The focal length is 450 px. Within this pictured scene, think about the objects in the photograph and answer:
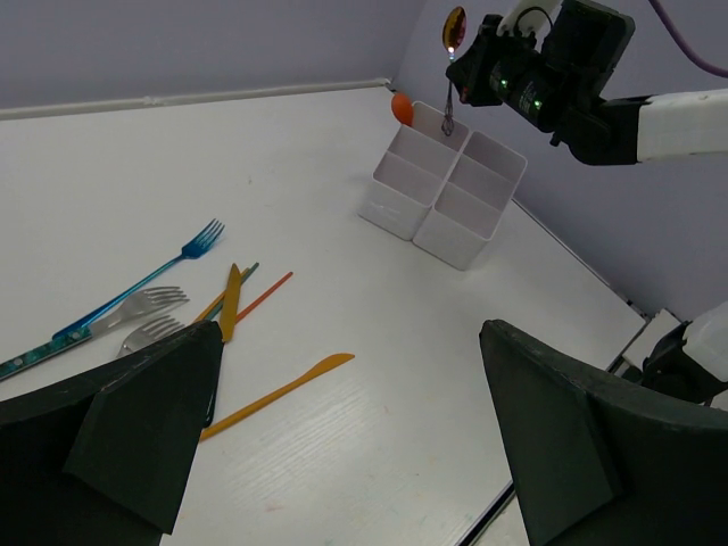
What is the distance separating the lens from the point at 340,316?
533 millimetres

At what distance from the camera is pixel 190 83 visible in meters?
0.72

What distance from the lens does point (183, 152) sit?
2.034 ft

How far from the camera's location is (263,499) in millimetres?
379

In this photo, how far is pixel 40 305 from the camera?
418 mm

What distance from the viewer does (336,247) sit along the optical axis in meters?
0.60

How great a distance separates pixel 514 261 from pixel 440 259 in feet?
0.48

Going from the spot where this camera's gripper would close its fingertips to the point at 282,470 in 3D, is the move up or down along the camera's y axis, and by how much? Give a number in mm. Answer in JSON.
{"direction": "down", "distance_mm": 156}

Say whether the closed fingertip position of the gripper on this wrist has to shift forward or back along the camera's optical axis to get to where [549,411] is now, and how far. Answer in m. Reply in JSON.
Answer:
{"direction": "back", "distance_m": 0.056}

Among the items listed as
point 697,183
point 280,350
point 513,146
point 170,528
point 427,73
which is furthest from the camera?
point 427,73

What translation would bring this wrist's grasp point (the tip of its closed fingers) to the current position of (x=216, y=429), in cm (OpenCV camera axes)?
(-12.9, 11.8, 24.9)

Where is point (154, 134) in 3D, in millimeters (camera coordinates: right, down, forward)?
(-301, -205, 623)

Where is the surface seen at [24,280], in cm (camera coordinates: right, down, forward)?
(-33.3, 0.1, 42.8)

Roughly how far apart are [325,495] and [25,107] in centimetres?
62.4

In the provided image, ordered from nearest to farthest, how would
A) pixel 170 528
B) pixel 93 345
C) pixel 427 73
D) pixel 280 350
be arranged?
pixel 170 528
pixel 93 345
pixel 280 350
pixel 427 73

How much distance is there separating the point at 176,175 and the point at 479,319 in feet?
1.48

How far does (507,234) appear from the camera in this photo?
764mm

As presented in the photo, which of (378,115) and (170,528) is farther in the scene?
(378,115)

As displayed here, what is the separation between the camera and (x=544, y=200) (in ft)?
2.82

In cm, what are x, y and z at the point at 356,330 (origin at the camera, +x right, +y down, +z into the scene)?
(-1.2, 6.0, 52.7)

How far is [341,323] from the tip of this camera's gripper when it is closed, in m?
0.38

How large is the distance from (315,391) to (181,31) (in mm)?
559

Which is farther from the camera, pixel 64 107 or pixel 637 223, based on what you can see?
pixel 637 223

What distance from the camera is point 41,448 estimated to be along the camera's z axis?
0.07 m

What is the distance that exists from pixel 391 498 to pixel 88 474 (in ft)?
1.27

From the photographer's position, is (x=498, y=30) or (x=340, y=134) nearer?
(x=498, y=30)

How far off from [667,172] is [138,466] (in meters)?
0.83
